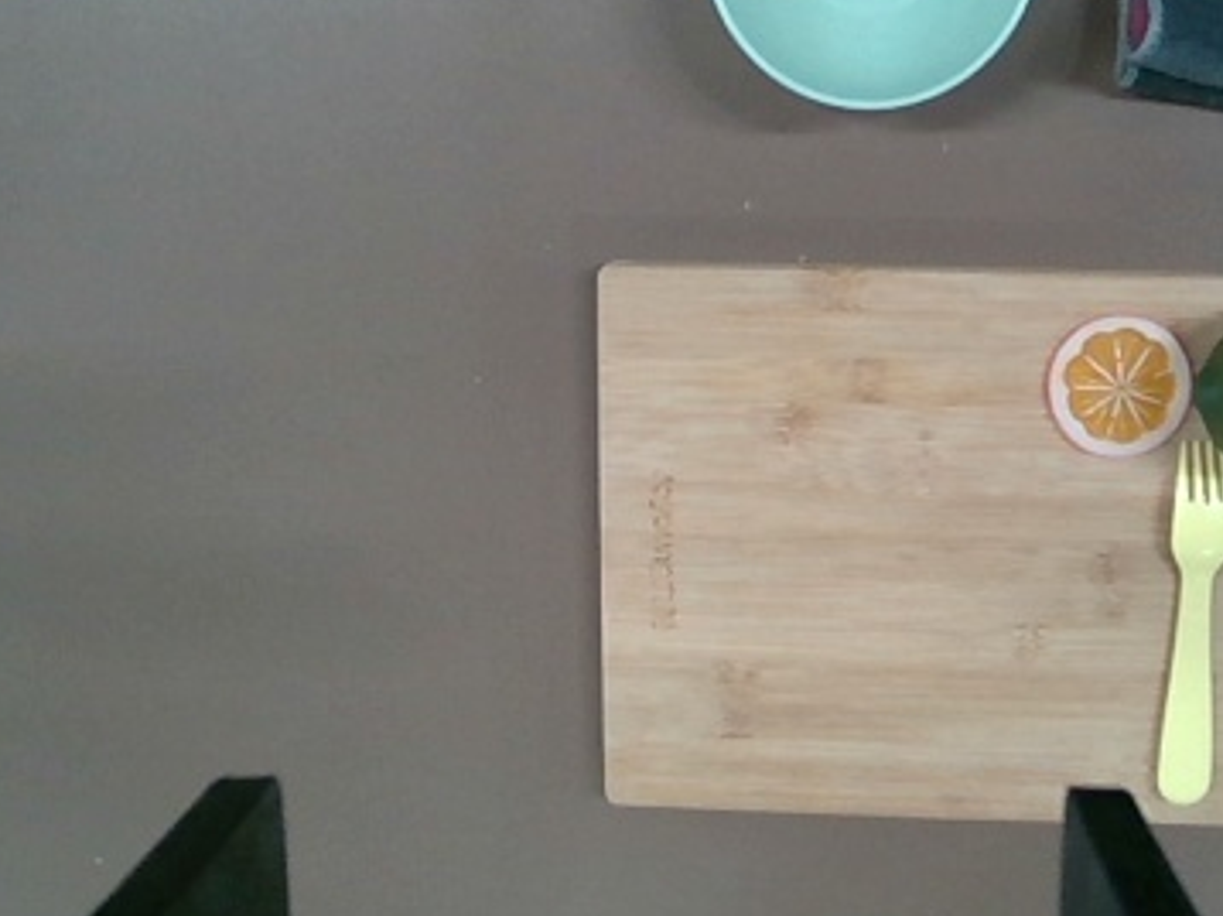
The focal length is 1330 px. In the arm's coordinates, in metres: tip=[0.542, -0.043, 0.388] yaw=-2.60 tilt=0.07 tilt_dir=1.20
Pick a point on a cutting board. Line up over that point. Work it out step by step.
Cutting board: at (866, 538)
Where the gripper would land: (792, 333)
Offset right in the image: about 0.030 m
Offset up in the image: about -0.088 m
Image right, in the arm's axes = (cos(yaw), sin(yaw)) = (cos(-2.60), sin(-2.60)) = (-0.857, -0.516)
Image up, in the arm's axes = (-sin(yaw), cos(yaw)) = (0.516, -0.857)
Move = offset right * image right + offset up * image up = 0.030 * (-0.857, -0.516) + (-0.088) * (0.516, -0.857) = (-0.071, 0.060) m
New position = tip + move = (0.542, -0.043) + (-0.071, 0.060) = (0.471, 0.017) m
Length of the move = sqrt((-0.071)^2 + 0.060^2) = 0.093 m
Lined up before the move (within 0.02 m)? 0.093 >= 0.02, so no
